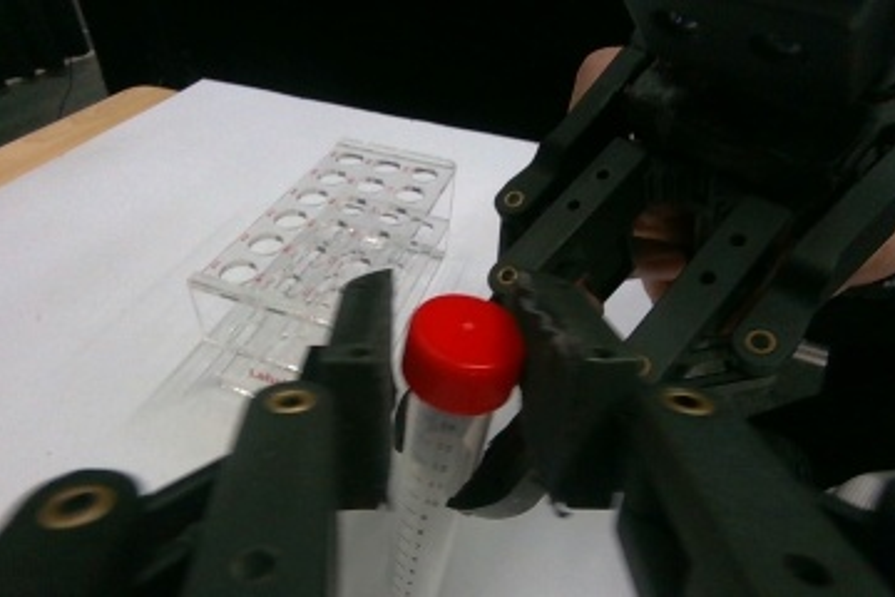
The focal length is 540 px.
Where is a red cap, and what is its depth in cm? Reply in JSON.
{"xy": [461, 364], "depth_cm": 9.2}
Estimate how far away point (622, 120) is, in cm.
14.4
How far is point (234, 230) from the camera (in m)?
0.391
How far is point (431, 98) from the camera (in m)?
0.975
